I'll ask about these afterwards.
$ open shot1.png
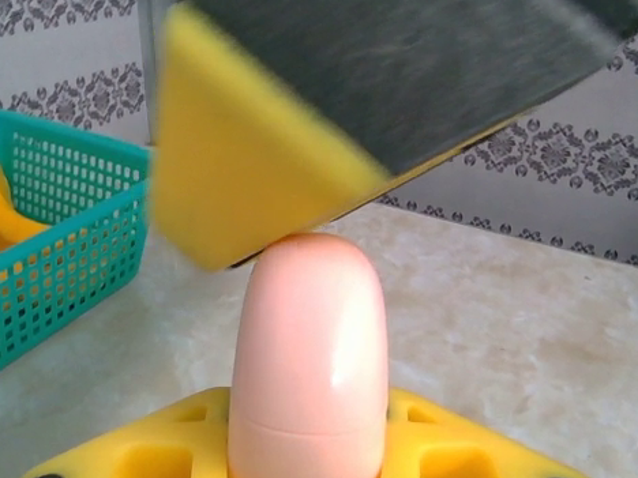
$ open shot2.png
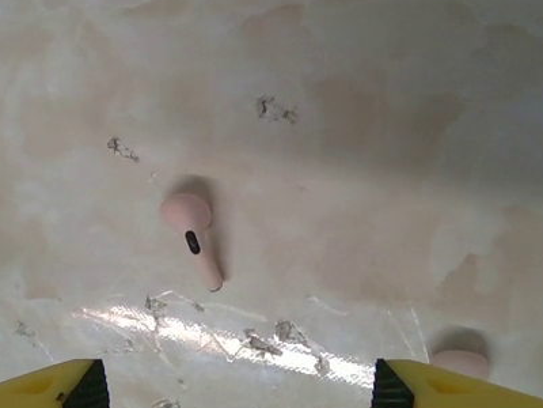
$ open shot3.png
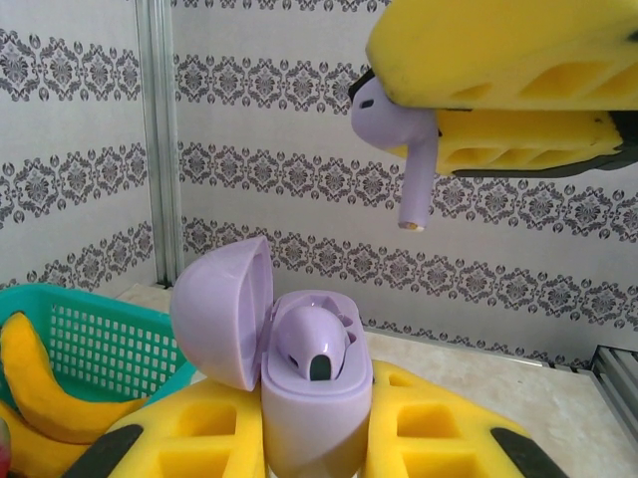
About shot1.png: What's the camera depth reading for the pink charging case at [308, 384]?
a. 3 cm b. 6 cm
b.
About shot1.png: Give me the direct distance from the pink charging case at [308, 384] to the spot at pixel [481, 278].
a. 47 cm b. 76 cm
a.
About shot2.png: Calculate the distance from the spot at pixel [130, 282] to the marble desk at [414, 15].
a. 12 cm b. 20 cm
a.
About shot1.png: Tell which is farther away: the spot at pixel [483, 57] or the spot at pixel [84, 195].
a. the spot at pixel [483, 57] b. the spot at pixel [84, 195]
b.
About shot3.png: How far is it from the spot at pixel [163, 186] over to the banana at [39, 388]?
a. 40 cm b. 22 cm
a.
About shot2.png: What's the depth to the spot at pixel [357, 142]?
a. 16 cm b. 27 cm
a.
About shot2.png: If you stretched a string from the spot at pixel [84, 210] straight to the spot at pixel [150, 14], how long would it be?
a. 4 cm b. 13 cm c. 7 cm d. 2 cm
c.
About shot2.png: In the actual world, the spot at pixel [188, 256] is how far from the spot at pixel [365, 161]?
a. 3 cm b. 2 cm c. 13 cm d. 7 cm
d.
